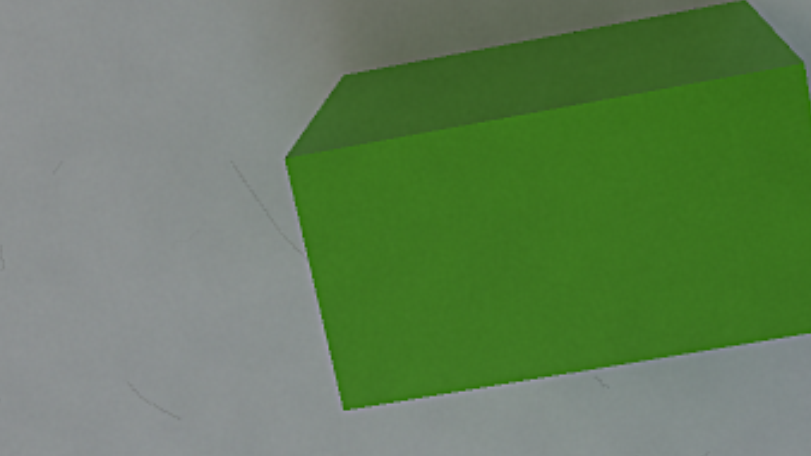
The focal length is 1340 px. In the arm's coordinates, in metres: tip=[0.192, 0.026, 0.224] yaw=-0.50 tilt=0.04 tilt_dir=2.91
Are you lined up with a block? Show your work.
Block: at (565, 207)
Spot straight below the gripper: (518, 133)
Offset right in the picture ≈ 0.010 m
Offset up in the picture ≈ -0.015 m
Picture right, in the arm's axes = (cos(yaw), sin(yaw)) = (cos(-0.50), sin(-0.50)) = (0.878, -0.479)
Picture up, in the arm's axes = (-sin(yaw), cos(yaw)) = (0.479, 0.878)
Move = offset right × picture right + offset up × picture up = 0.010 × (0.878, -0.479) + (-0.015) × (0.479, 0.878) = (0.002, -0.018) m
New position = tip + move = (0.192, 0.026) + (0.002, -0.018) = (0.194, 0.008) m
Length of the move = √(0.002² + (-0.018)²) = 0.018 m
Lined up (within 0.02 m)? 0.018 < 0.02, so yes
